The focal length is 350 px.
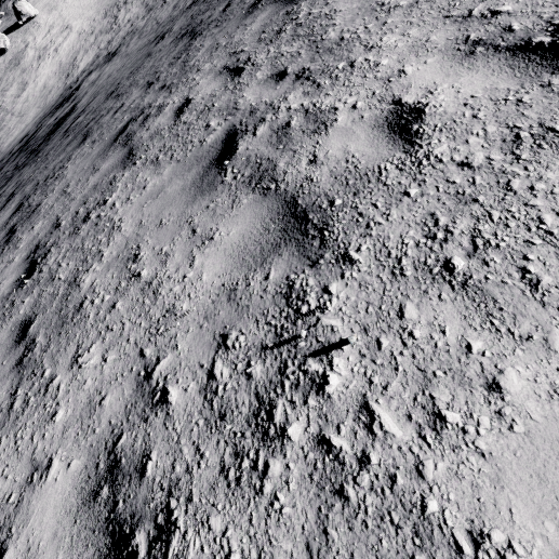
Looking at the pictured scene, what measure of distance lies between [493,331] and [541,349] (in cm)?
18

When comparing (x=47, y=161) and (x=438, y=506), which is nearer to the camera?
(x=438, y=506)

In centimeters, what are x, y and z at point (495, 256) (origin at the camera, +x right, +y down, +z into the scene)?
(109, -12, 174)

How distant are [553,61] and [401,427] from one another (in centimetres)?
266

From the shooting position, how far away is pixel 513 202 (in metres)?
1.86

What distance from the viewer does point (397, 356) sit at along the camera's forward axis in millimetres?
1700

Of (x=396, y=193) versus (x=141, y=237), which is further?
(x=141, y=237)

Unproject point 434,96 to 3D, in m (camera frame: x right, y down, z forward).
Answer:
(1.22, -1.44, 2.63)

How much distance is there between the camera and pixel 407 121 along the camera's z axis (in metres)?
2.60

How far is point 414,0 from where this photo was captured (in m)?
3.67

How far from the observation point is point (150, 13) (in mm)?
25123

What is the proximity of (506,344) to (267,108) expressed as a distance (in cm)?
341

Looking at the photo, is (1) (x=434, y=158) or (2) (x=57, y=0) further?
(2) (x=57, y=0)

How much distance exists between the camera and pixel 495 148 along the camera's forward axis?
210 centimetres

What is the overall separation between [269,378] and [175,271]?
140 cm

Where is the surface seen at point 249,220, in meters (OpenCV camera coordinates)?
(-0.25, -0.50, 2.84)

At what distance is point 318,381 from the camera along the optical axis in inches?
71.6

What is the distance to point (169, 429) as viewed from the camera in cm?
208

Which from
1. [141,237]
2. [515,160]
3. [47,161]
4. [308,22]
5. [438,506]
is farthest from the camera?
[47,161]

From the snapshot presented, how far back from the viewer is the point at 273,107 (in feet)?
12.4

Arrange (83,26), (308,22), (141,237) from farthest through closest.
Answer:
(83,26)
(308,22)
(141,237)

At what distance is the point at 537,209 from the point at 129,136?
630cm

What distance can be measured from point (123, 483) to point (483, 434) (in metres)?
1.87
